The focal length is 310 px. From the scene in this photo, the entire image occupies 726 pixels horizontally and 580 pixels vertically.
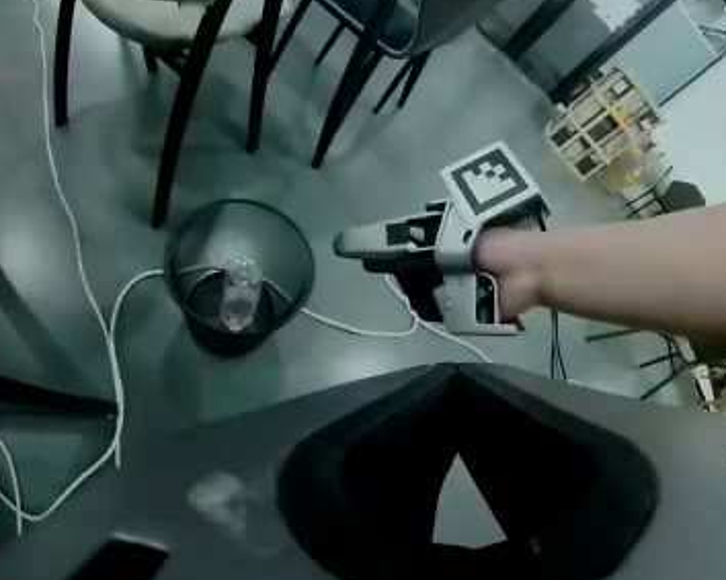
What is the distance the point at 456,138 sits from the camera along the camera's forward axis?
4.573ft

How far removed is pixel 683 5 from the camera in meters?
1.16

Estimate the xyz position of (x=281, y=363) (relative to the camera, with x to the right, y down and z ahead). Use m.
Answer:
(-0.183, 0.167, 0.731)

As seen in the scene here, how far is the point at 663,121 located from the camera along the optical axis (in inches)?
54.97

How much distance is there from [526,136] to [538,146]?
13.5cm

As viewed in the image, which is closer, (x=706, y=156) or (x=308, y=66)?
(x=308, y=66)

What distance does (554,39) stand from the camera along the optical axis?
2.23 metres

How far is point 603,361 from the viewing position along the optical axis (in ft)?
4.17

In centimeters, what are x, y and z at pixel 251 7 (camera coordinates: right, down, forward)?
(-25.3, -51.2, 44.9)

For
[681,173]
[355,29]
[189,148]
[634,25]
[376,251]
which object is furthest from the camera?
[681,173]

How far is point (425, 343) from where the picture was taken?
0.90 metres

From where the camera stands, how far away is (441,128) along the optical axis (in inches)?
53.81

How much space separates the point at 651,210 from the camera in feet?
7.78

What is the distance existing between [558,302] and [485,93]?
227.0 cm

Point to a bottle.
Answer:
[240, 294]

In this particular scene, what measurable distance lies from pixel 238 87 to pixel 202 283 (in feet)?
2.26

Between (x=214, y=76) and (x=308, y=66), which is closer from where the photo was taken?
(x=214, y=76)

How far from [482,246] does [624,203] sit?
361.2 centimetres
